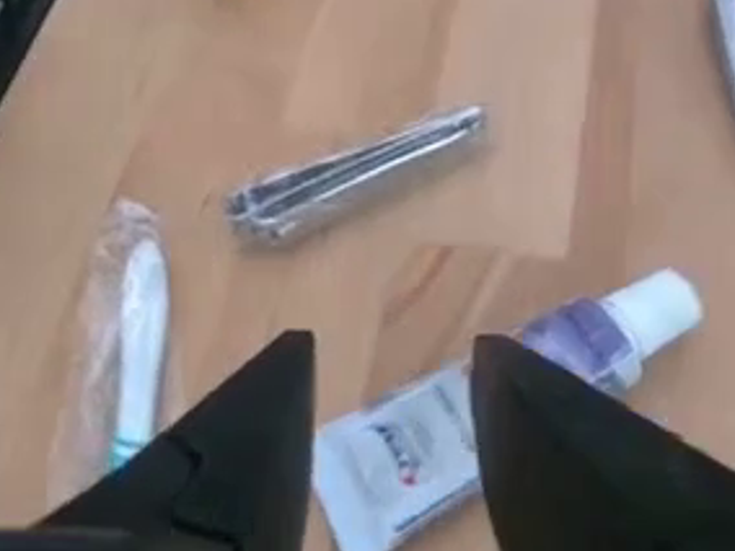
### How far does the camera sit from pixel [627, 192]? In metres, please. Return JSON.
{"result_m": 0.237}

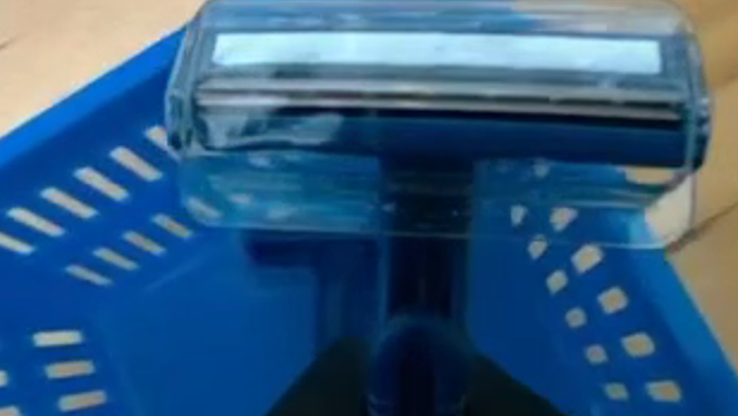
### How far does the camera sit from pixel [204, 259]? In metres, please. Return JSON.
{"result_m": 0.163}

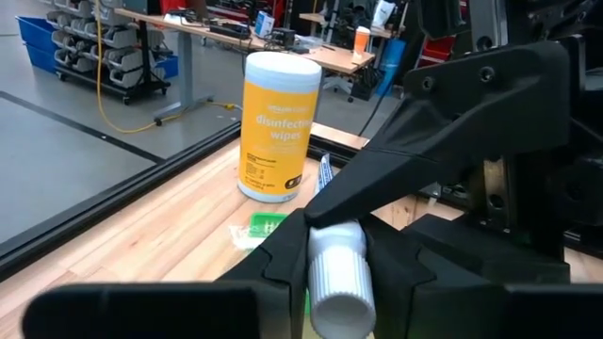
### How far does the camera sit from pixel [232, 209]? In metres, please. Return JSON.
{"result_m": 0.465}

